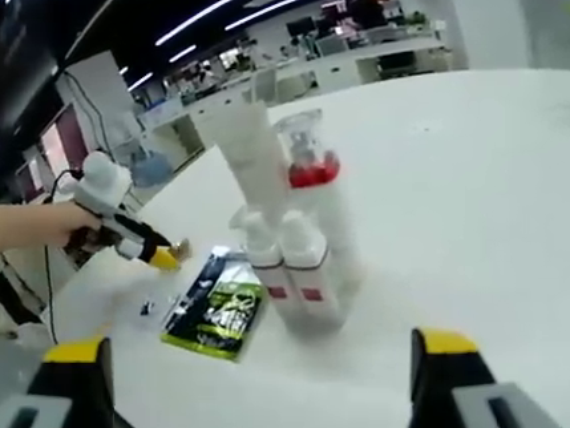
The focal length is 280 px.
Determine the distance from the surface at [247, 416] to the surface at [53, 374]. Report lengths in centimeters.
Looks like 17.0 centimeters.
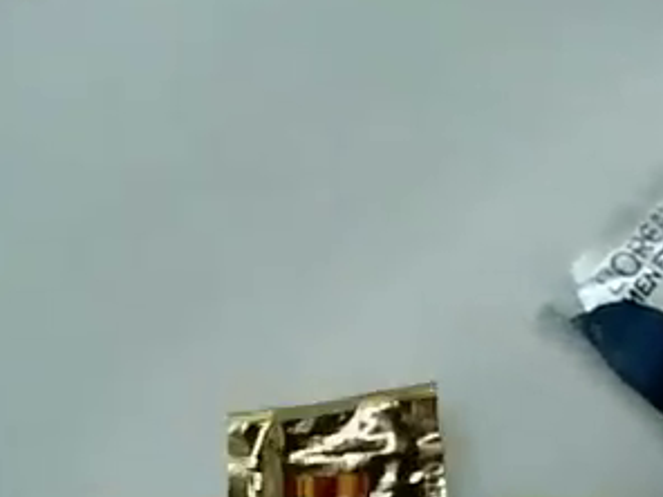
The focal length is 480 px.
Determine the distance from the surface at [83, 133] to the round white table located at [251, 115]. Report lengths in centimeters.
Looks like 9.1 centimeters.
